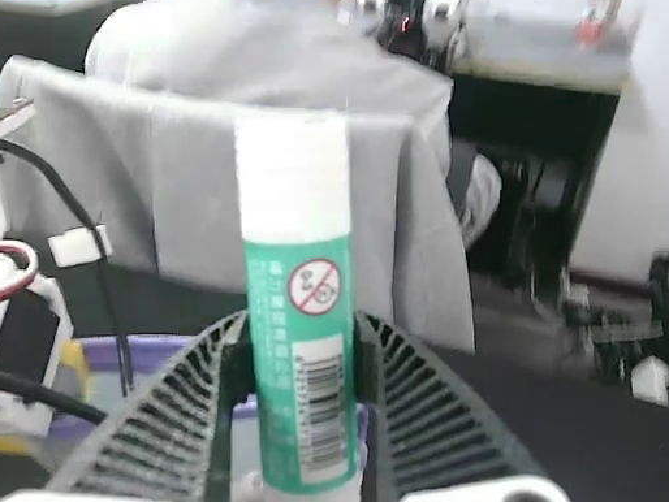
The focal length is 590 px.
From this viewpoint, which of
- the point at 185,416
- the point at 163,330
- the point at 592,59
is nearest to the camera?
the point at 185,416

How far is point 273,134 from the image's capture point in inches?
4.40

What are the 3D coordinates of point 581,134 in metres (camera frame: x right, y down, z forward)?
(0.670, -0.316, 1.564)

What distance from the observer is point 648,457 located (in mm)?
438

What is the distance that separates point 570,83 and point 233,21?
3.548ft

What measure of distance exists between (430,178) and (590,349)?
123.9 cm

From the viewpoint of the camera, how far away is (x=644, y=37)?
1.52m

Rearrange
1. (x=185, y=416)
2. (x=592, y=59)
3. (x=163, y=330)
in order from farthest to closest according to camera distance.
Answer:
(x=592, y=59) > (x=163, y=330) > (x=185, y=416)

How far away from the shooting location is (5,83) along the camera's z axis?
25.30 inches

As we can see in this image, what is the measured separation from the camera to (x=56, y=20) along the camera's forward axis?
6.524ft

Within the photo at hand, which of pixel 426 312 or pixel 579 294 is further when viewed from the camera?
pixel 579 294

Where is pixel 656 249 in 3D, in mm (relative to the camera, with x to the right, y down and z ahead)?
(945, -6, 1694)

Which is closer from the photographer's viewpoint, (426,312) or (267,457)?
(267,457)

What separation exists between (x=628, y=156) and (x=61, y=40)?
186.2cm

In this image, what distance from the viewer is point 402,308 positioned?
64.6 cm

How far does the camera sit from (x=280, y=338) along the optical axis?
0.12 meters

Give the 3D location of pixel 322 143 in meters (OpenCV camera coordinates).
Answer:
(-0.002, -0.021, 0.114)

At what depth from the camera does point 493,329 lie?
1750mm

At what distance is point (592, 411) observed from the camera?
474 millimetres

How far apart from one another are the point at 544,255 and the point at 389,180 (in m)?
1.36

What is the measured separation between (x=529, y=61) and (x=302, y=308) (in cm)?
154.4

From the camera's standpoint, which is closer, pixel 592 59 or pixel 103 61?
pixel 103 61

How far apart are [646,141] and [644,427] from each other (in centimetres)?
136.0
